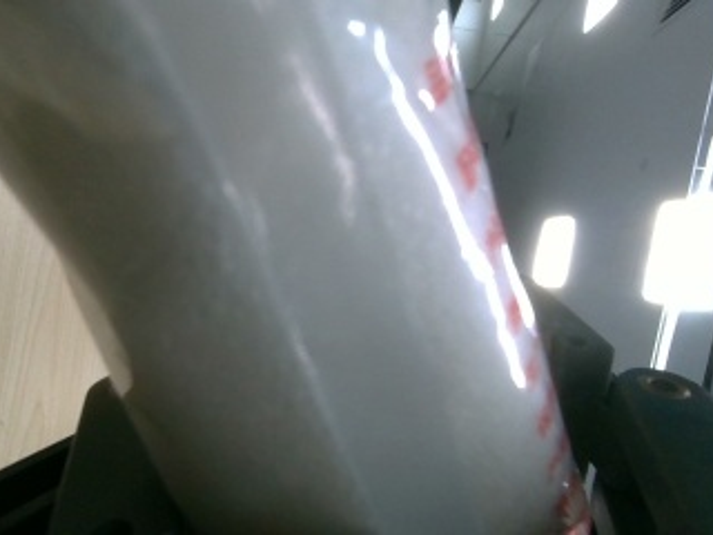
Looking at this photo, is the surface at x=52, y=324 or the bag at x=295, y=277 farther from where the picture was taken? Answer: The farther one is the surface at x=52, y=324.
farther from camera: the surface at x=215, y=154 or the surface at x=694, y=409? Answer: The surface at x=694, y=409 is more distant.
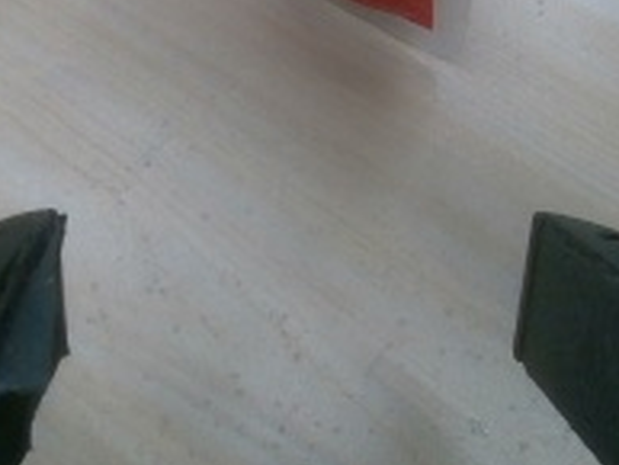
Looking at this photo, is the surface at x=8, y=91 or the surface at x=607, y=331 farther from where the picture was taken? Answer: The farther one is the surface at x=8, y=91.
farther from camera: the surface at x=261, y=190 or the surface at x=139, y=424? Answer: The surface at x=261, y=190 is more distant.
